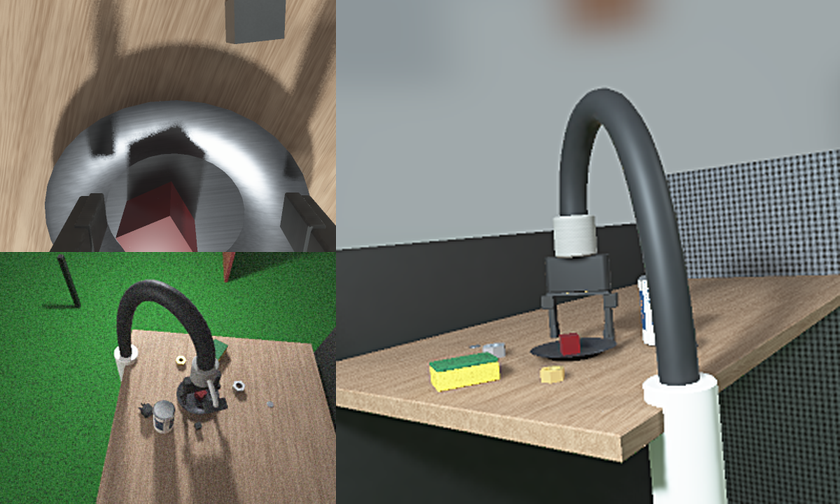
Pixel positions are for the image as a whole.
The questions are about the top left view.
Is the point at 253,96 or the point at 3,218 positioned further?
the point at 3,218

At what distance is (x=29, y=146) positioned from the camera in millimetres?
154

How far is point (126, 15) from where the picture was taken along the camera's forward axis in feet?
0.42

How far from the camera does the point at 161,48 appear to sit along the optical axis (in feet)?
0.43

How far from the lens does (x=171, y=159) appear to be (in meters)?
0.15

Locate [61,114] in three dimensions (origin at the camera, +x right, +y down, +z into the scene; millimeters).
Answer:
(-60, -7, 146)

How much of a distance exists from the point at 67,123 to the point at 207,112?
0.08m

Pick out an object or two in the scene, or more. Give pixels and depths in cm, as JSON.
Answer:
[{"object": "block", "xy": [157, 223], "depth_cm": 12.6}, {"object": "plate", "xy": [199, 164], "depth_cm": 14.9}]

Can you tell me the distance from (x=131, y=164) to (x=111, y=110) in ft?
0.11

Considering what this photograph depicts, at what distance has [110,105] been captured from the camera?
0.471 ft

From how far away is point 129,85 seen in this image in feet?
0.46

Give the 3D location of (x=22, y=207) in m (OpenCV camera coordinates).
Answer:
(-0.095, 0.053, 0.169)

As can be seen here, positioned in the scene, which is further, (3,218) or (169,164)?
(3,218)

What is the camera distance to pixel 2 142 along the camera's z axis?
0.15 metres

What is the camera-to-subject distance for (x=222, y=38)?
13.0 cm

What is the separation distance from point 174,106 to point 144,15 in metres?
0.05

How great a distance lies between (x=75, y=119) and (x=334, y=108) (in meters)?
0.14
